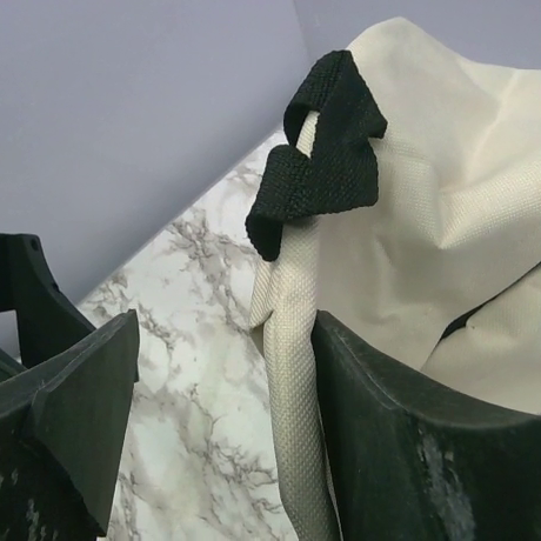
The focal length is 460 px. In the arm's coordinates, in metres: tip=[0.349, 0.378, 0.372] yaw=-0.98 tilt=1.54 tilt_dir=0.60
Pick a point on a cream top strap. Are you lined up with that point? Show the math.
Cream top strap: pixel (289, 329)
Going straight down, the gripper lands at: (370, 514)
Error right in the image: about 0.024 m (as if seen from straight overhead; perspective puts the point's pixel left of the landing spot)
Error up in the image: about -0.013 m (as if seen from straight overhead; perspective puts the point's pixel above the landing spot)
Image right, in the arm's axes = (cos(yaw), sin(yaw)) = (cos(-0.98), sin(-0.98)) = (0.557, -0.830)
Image up, in the arm's axes = (-sin(yaw), cos(yaw)) = (0.830, 0.557)
Move = error right * image right + error up * image up = 0.024 * (0.557, -0.830) + (-0.013) * (0.830, 0.557) = (0.003, -0.027) m
Goal = tip + move = (0.349, 0.378) + (0.003, -0.027) = (0.352, 0.351) m
Distance to move = sqrt(0.003^2 + (-0.027)^2) = 0.027 m
Lined up (within 0.02 m)? 0.027 >= 0.02, so no
